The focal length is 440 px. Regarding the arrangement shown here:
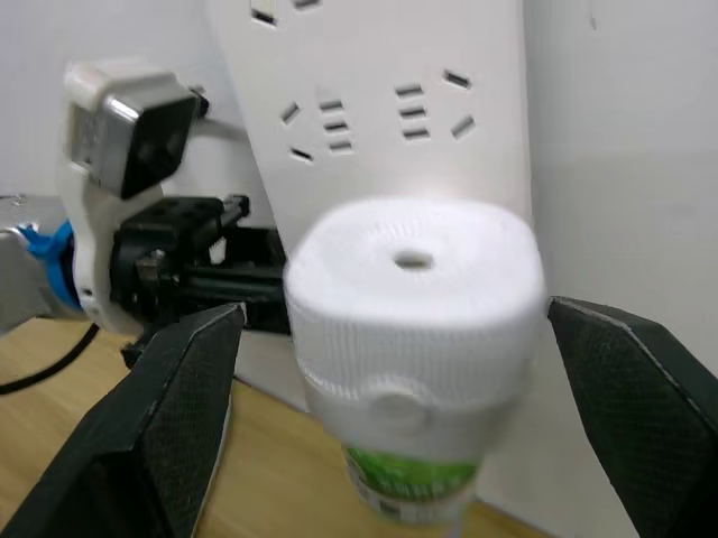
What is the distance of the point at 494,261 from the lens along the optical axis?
96mm

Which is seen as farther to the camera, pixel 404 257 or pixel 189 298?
pixel 189 298

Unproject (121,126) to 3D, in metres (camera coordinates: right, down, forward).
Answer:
(-0.078, -0.048, 0.140)

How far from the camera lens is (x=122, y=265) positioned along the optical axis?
17.3 centimetres

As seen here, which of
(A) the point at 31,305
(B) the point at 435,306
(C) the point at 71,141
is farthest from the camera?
(A) the point at 31,305

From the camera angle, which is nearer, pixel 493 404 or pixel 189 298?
pixel 493 404

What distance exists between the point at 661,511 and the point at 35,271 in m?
0.23

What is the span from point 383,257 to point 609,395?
0.05 metres

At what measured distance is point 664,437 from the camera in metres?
0.07

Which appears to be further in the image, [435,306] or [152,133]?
[152,133]

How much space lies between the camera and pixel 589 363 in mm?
85

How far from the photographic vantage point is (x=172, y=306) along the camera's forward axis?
17.4cm

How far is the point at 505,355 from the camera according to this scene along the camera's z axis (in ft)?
0.29

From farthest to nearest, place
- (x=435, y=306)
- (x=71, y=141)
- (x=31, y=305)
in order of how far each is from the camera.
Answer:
(x=31, y=305), (x=71, y=141), (x=435, y=306)

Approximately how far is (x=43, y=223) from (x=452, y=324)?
0.621 ft

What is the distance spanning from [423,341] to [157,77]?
139 millimetres

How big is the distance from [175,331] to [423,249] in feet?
0.18

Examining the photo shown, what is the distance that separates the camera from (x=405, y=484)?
0.374ft

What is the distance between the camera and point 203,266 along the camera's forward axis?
0.584ft

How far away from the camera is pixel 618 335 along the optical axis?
0.08 metres

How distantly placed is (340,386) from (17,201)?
0.21 meters

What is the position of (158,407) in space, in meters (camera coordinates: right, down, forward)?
(-0.029, 0.020, 0.063)

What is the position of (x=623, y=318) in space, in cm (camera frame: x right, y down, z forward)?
(4.9, 0.9, 8.1)
